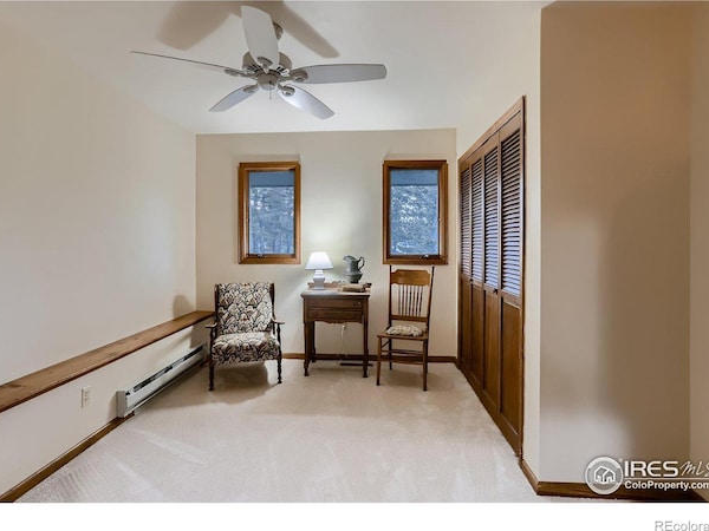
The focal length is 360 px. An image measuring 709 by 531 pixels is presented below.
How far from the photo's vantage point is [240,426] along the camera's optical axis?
8.45ft

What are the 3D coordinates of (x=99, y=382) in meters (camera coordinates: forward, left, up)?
(2.42, 1.73, -0.80)

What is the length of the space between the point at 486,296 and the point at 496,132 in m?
1.24

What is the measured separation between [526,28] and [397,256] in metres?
2.44

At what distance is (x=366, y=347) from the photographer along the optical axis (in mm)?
3511

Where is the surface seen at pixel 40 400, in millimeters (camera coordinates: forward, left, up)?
(1951, 1722, -743)

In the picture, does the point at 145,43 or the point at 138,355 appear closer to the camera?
the point at 145,43

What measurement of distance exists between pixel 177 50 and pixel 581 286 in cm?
278

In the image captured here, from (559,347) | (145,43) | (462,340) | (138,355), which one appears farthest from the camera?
(462,340)

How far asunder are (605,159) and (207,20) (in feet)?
7.50

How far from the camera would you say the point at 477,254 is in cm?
309

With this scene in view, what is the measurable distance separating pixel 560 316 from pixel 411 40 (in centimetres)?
183

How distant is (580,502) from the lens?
5.95 ft

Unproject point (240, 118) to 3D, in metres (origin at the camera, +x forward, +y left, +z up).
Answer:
(3.57, 1.14, 1.47)

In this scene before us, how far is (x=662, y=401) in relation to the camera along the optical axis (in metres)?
1.85

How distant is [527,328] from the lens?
204 cm

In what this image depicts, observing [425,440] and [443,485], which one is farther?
[425,440]

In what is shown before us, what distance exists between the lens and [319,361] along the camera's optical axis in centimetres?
406

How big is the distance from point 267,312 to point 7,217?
7.08 feet

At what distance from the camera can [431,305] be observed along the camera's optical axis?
13.1 ft

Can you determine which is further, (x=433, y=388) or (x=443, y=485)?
(x=433, y=388)

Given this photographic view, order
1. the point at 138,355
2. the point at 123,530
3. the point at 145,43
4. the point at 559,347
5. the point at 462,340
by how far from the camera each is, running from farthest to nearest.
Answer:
the point at 462,340 → the point at 138,355 → the point at 145,43 → the point at 559,347 → the point at 123,530

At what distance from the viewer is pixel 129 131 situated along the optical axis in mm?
2991
